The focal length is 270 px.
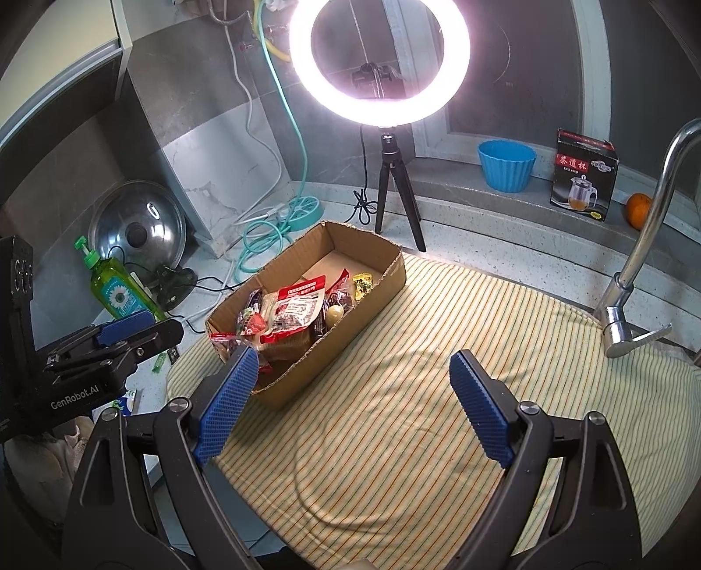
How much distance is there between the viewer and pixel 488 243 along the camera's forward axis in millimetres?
453

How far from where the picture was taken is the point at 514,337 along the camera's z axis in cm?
28.3

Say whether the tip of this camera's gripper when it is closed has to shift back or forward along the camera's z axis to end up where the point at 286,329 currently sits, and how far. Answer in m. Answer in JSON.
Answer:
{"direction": "forward", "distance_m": 0.171}

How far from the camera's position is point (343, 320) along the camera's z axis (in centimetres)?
29.6

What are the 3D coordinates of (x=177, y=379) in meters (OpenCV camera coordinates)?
(-0.294, 0.171, 0.360)

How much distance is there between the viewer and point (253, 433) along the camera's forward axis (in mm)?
278

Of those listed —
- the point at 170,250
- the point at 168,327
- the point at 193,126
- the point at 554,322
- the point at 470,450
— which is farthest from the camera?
the point at 170,250

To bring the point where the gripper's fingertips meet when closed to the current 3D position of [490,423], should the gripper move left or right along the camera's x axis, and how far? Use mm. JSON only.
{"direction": "right", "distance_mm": 44}

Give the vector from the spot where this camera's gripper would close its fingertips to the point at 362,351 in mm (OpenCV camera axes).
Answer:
(12, 56, 198)

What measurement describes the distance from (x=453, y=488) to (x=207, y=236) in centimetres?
73.4

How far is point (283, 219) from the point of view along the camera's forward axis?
0.621 meters

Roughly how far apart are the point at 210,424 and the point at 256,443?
26.6 cm

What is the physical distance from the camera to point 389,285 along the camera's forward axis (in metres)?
0.345

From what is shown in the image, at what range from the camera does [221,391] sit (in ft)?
0.255

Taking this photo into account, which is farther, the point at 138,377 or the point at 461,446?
the point at 138,377

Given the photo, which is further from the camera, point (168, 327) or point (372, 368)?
point (372, 368)

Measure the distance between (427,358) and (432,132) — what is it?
1.584 feet

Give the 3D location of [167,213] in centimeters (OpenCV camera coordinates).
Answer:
(-51.7, -17.8, 60.8)

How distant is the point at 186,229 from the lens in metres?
0.694

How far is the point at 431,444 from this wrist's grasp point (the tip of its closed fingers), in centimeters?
18.3

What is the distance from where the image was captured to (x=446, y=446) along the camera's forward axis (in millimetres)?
219

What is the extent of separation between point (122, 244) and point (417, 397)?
2.434 ft

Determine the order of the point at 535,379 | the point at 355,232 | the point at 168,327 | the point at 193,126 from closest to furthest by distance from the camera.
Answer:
the point at 168,327, the point at 535,379, the point at 355,232, the point at 193,126

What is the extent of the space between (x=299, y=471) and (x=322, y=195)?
2.091ft

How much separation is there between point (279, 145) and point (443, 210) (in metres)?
0.491

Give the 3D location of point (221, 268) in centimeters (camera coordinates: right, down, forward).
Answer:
(-32.1, -2.1, 60.7)

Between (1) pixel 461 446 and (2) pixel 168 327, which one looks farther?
(1) pixel 461 446
